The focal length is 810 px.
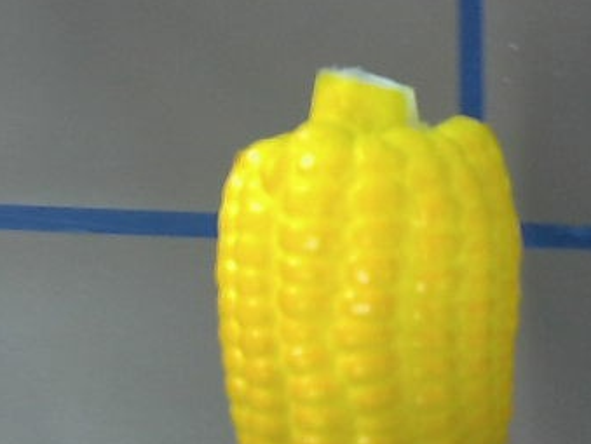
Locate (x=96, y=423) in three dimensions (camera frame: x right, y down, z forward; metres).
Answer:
(-0.076, 0.078, 0.316)

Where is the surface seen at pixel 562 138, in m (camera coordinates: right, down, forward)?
(0.104, -0.033, 0.315)

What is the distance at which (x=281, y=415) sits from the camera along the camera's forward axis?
4.91 inches

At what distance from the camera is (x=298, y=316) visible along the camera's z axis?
12.0 cm

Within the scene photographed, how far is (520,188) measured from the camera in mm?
315

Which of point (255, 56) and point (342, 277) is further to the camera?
point (255, 56)

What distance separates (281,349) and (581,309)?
0.221 m

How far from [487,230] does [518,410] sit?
0.691ft

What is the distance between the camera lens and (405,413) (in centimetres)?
11.9

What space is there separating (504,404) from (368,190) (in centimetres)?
4.3

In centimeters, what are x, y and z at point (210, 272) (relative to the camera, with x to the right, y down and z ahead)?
(-3.3, 2.0, 31.7)

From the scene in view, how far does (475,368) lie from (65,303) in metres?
0.229

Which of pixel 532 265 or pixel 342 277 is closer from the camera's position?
pixel 342 277

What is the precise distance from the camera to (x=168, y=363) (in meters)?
0.316

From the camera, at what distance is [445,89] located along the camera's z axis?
0.317m

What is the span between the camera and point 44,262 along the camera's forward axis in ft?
1.047

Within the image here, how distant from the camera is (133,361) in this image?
0.317 m

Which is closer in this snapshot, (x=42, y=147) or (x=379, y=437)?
(x=379, y=437)

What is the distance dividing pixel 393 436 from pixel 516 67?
0.755 ft

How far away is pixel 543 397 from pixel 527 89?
0.120 meters

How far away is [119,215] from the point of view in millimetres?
319
